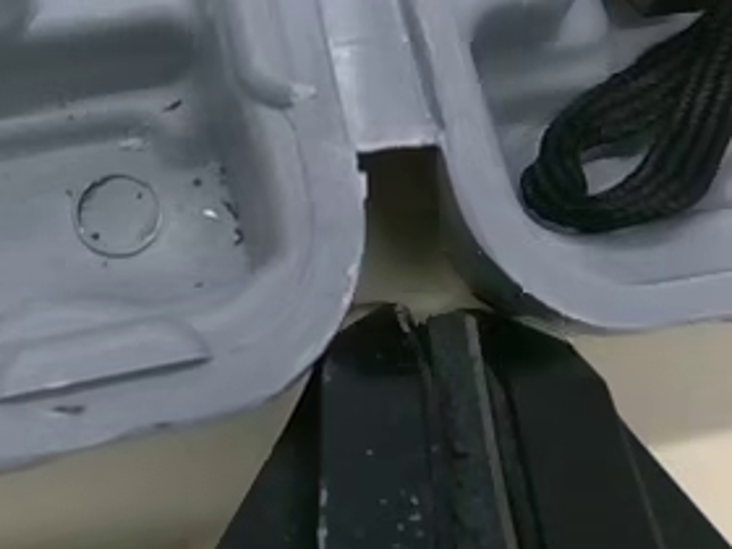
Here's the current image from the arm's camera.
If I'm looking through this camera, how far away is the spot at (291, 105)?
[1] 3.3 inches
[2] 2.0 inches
[1]
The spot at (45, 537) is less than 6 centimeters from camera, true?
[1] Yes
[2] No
[2]
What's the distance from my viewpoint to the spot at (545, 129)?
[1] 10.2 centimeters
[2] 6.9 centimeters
[1]
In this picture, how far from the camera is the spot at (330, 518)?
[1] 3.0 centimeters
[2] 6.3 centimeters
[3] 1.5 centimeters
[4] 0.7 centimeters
[2]
